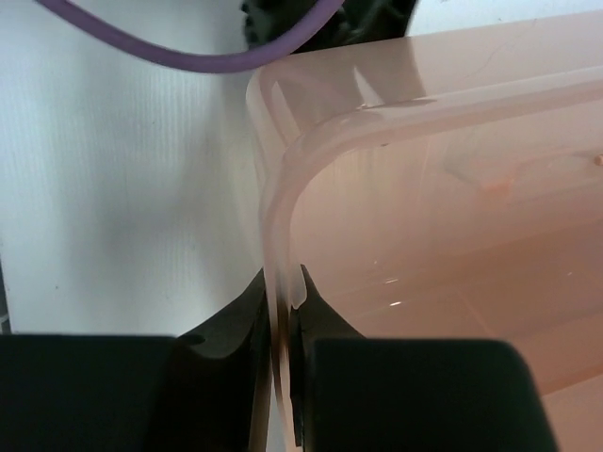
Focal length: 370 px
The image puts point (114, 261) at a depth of 29.0 centimetres.
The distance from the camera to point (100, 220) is 28.2 centimetres.
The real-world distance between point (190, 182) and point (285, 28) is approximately 15.1 centimetres.
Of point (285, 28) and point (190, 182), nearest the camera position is point (285, 28).
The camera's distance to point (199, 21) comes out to 26.8 centimetres.
